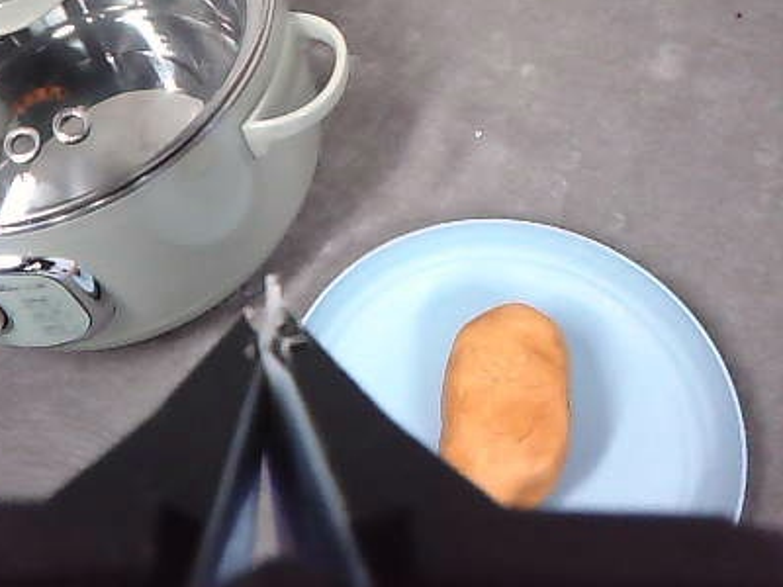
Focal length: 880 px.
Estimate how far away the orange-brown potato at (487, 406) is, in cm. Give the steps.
Actual size ≈ 4.9 cm
Opposite edges: (443, 406), (568, 406)
Apparent size = 568 - 443 = 125 px
Depth = focal length × actual size / apparent size = 880 × 4.9 / 125 = 34.5 cm
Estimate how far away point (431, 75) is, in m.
0.537
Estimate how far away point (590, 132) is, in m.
0.490
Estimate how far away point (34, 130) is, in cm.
53.4
